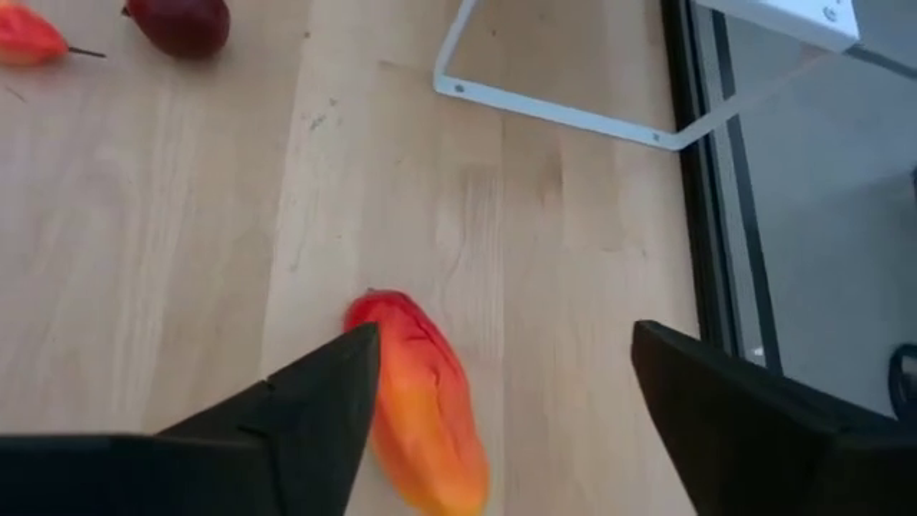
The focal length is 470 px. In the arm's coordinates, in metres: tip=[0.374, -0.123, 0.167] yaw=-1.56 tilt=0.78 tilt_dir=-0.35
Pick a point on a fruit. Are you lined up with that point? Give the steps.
Fruit: at (423, 413)
Where the gripper would land, going straight down: (400, 385)
Gap right in the picture ~ 0.011 m
Gap up in the picture ~ -0.011 m
Picture right, in the arm's axes = (cos(yaw), sin(yaw)) = (cos(-1.56), sin(-1.56)) = (0.011, -1.000)
Picture up, in the arm's axes = (-sin(yaw), cos(yaw)) = (1.000, 0.011)
Move = gap right * picture right + gap up * picture up = 0.011 * (0.011, -1.000) + (-0.011) * (1.000, 0.011) = (-0.011, -0.011) m
Target = tip + move = (0.374, -0.123) + (-0.011, -0.011) = (0.363, -0.134) m
Distance to move = sqrt((-0.011)**2 + (-0.011)**2) = 0.016 m
Lined up (within 0.02 m)? 0.016 < 0.02, so yes
